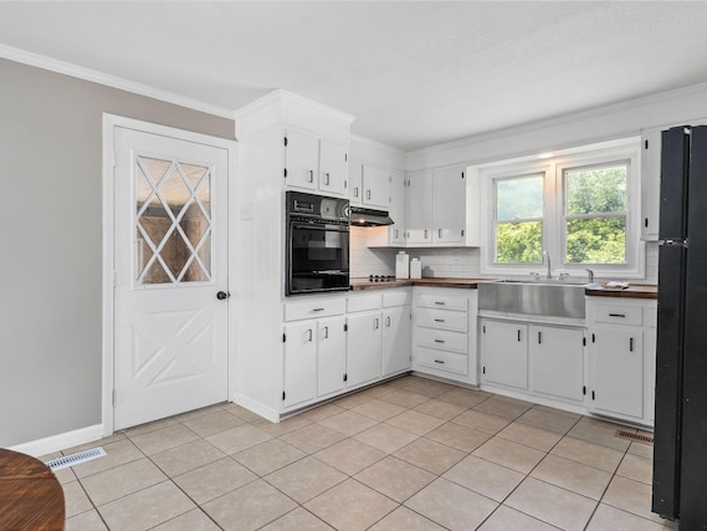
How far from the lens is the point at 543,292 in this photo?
3453 millimetres

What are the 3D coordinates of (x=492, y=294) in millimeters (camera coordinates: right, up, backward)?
(1281, -263, -3758)

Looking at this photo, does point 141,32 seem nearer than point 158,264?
Yes

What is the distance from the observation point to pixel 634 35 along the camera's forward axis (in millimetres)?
2316

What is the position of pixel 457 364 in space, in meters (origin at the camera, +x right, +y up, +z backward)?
(1.02, -0.97, -3.98)

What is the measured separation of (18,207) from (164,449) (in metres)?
1.76

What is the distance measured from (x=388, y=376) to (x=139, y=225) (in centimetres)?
262

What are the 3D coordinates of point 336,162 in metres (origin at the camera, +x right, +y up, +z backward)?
(-0.15, 0.90, -3.56)

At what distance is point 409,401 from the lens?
3.60m

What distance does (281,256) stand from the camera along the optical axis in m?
3.16

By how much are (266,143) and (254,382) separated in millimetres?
1960

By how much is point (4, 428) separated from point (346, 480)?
208 cm

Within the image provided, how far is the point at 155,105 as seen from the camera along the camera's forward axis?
10.1ft

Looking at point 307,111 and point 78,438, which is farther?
point 307,111

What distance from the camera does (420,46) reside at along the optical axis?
245cm

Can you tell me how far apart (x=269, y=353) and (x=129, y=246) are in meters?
1.30

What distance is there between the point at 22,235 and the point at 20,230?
32 millimetres

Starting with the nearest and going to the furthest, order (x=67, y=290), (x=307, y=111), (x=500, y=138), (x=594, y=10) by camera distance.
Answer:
(x=594, y=10)
(x=67, y=290)
(x=307, y=111)
(x=500, y=138)

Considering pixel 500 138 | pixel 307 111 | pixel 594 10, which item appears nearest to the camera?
pixel 594 10

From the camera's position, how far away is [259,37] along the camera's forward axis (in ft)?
7.67

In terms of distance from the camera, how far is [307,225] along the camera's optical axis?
3297mm

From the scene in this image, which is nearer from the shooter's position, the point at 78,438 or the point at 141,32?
the point at 141,32

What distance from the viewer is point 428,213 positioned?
468cm
